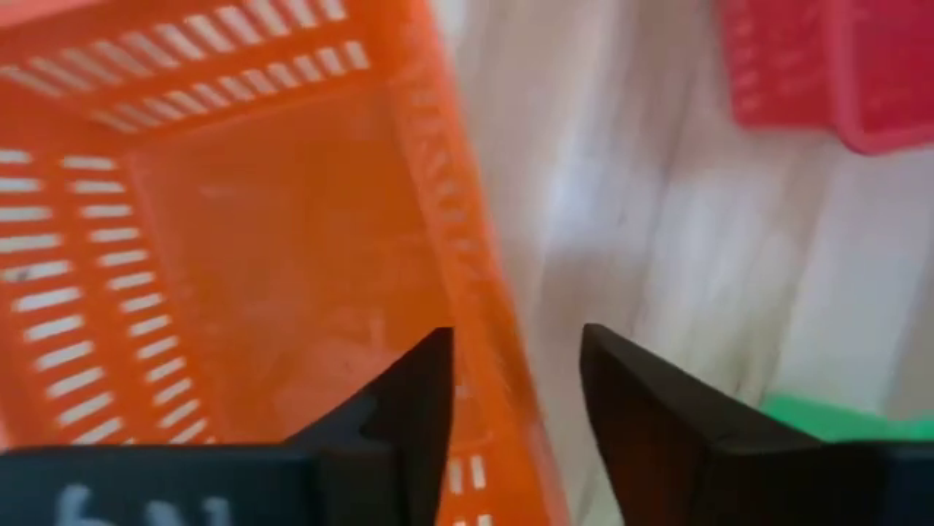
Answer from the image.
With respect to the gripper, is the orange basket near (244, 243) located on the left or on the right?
left
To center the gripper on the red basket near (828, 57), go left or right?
right
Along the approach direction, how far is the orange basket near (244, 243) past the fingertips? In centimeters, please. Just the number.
4.5
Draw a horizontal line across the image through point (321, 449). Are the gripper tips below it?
nope
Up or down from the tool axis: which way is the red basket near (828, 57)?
up
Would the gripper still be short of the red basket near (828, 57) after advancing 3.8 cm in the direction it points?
nope
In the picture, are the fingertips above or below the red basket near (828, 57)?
below
